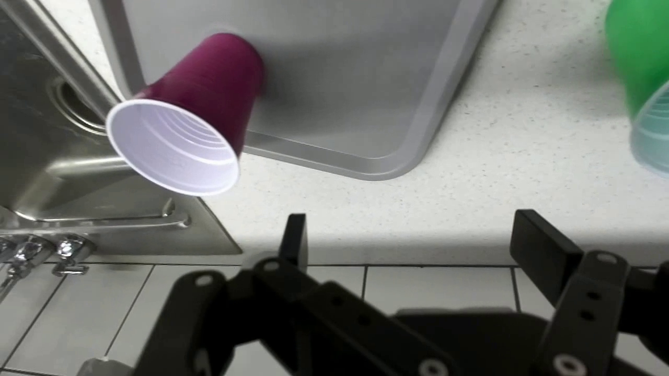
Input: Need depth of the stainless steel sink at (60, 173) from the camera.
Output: 0.700 m
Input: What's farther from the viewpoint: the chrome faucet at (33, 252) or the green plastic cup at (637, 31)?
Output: The chrome faucet
